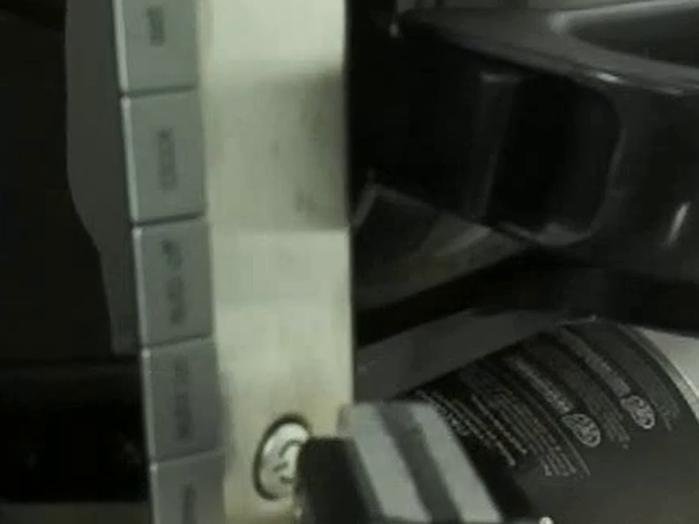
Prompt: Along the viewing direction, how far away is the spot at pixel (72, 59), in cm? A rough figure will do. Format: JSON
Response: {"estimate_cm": 14}

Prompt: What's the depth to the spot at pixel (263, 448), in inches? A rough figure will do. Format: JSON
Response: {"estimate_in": 7}

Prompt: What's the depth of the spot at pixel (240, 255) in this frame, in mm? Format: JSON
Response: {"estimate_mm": 171}

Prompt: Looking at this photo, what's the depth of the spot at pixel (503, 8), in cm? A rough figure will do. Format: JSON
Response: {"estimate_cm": 24}

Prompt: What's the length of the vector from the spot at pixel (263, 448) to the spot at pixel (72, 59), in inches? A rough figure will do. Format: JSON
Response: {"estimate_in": 3}

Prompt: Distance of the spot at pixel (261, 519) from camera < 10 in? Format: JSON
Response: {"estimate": true}

